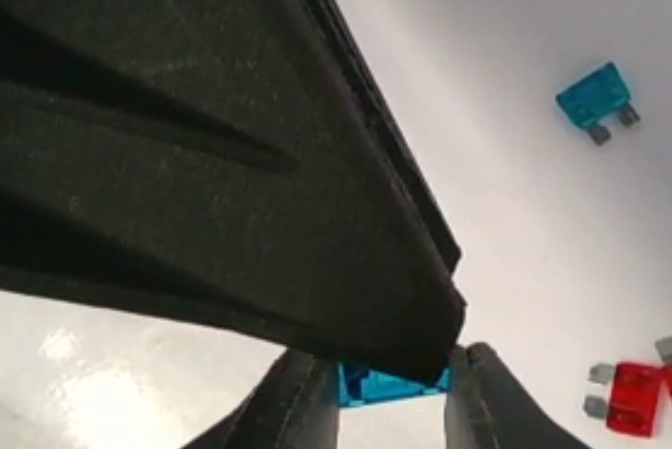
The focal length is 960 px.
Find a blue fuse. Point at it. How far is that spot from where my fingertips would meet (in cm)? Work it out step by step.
Where the fingertips would meet: at (373, 362), depth ≈ 14.9 cm
Blue fuse: at (600, 95), depth ≈ 27.0 cm
Forward = object depth − fingertip depth = 27.0 − 14.9 = 12.1 cm
Right of the fingertips ≈ 6.0 cm
Down from the fingertips ≈ -6.1 cm
Distance = √(forward² + right² + down²) = √(12.1² + 6.0² + (-6.1)²) = 14.8 cm
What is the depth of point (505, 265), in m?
0.27
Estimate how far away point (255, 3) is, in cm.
11.5
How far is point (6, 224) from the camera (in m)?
0.12
